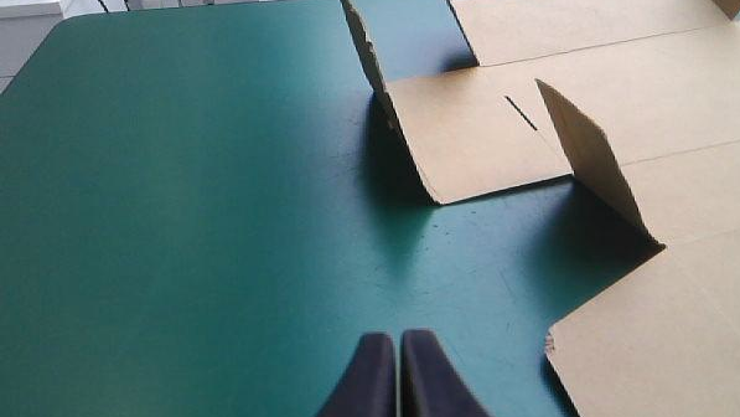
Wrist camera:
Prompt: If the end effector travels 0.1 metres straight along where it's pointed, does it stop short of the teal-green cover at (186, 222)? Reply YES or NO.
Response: YES.

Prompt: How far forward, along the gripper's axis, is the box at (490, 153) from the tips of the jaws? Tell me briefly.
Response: Around 0.348 metres to go.

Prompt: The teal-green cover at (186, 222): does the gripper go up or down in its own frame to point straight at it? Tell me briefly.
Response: Shift down.

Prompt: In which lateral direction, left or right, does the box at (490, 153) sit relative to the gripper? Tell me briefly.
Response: From what I can see, right.

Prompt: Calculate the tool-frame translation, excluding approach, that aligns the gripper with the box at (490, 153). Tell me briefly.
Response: The gripper should go 0.076 metres right and 0.048 metres down.

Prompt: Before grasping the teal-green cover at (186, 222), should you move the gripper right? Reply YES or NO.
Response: NO.

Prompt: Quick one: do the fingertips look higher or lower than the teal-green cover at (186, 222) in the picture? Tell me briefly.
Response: In the picture, the fingertips appear lower than the teal-green cover at (186, 222).

